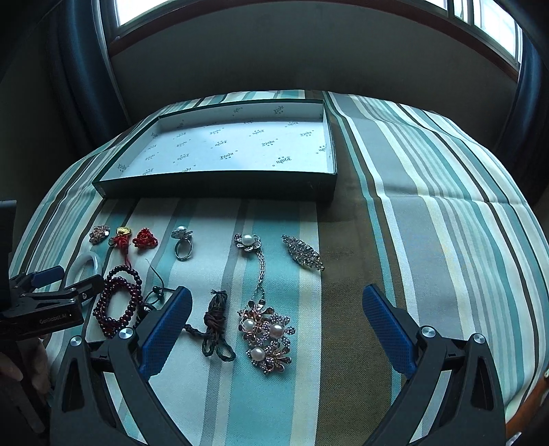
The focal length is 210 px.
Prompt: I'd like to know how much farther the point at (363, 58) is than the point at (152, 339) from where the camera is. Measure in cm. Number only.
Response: 46.0

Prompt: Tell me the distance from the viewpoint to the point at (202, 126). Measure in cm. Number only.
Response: 33.6

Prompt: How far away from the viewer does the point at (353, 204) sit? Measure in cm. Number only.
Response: 19.5

